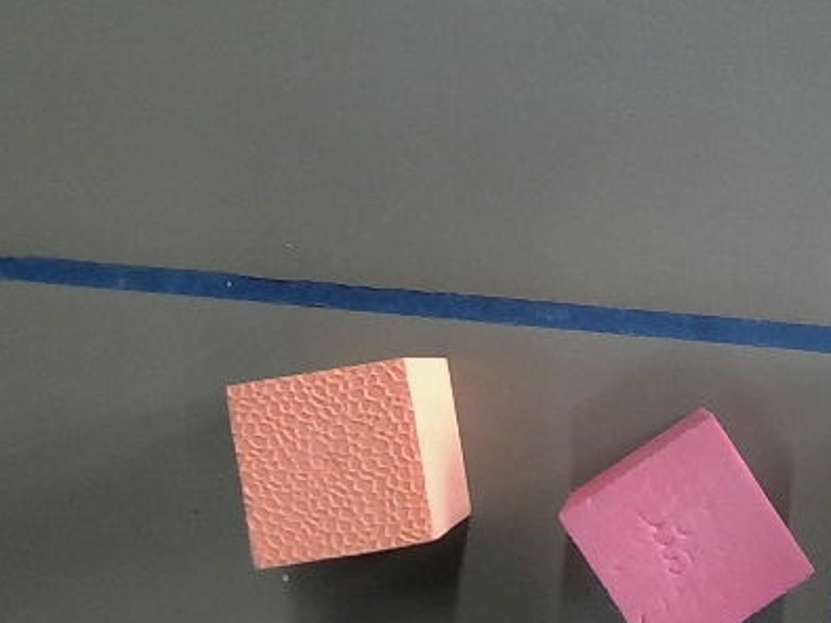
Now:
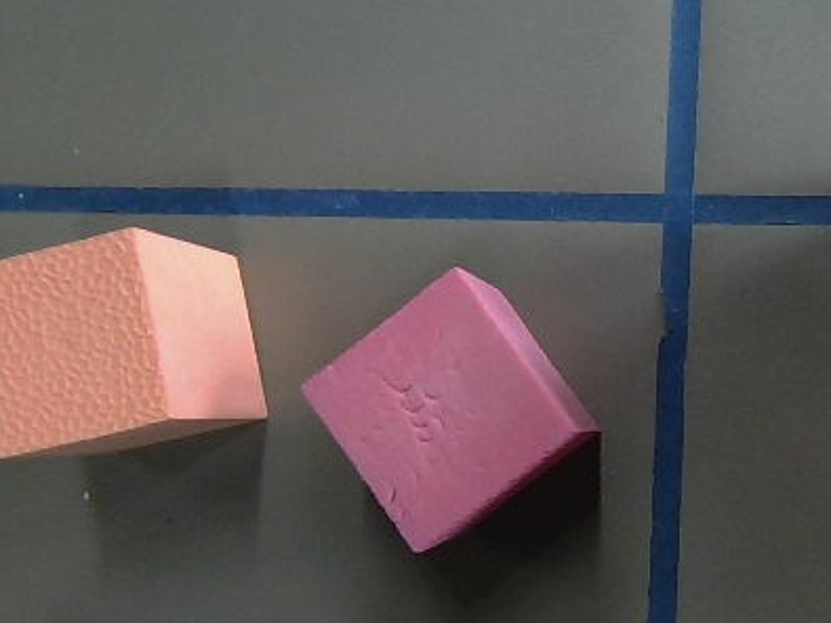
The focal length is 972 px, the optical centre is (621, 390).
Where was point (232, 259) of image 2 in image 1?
[445, 363]
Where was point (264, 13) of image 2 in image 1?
[485, 126]
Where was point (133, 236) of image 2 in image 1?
[404, 366]
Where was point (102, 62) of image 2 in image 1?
[317, 157]
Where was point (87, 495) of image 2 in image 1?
[286, 578]
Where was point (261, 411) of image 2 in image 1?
[468, 507]
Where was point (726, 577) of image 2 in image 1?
out of view
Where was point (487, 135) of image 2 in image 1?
[697, 262]
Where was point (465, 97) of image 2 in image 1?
[679, 225]
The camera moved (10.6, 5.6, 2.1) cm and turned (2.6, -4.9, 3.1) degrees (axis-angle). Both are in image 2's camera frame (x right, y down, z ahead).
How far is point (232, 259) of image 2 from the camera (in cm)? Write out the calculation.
Same point in image 1: (445, 363)
Lens distortion: small
With the camera's turn undone = (445, 363) rotated by (-2.6, 4.9, -3.1) degrees = (530, 414)
Parallax in x = 530 - 232 = 298 px
Pixels from centre = 530 - 621 = -91 px
Depth = (focal length · move right - pixels from centre · move ahead) / parallax = (972 · 10.6 - (-91) · 2.1) / 298 = (10303.2 - (-191.1)) / 298 = 10494.3 / 298 = 35.2 cm
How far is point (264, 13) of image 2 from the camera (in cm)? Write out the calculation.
Same point in image 1: (485, 126)
Lens distortion: small
With the camera's turn undone = (485, 126) rotated by (-2.6, 4.9, -3.1) degrees = (557, 180)
Parallax in x = 557 - 264 = 293 px
Pixels from centre = 557 - 621 = -64 px
Depth = (focal length · move right - pixels from centre · move ahead) / parallax = (972 · 10.6 - (-64) · 2.1) / 293 = (10303.2 - (-134.4)) / 293 = 10437.6 / 293 = 35.6 cm
